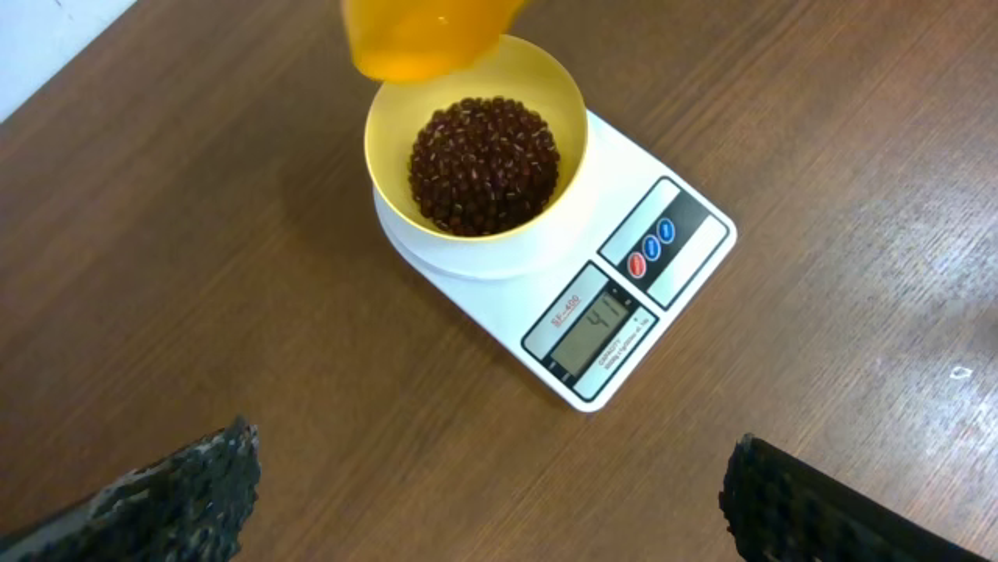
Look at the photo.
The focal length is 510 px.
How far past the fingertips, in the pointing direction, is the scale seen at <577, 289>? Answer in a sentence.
The forward distance from the fingertips along the gripper's pointing direction to the scale seen at <577, 289> is 205 mm.
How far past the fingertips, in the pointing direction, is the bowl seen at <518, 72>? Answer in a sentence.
The forward distance from the fingertips along the gripper's pointing direction to the bowl seen at <518, 72> is 247 mm.
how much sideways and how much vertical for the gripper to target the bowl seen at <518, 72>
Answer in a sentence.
To center the bowl seen at <518, 72> on the tool axis, the gripper moves 11 mm to the right and 52 mm up.
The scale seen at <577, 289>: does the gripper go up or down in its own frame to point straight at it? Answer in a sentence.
For pointing at the scale seen at <577, 289>, the required vertical shift in gripper coordinates is down.
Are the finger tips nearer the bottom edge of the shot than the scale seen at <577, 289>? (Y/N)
Y.
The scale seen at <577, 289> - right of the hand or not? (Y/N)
Y
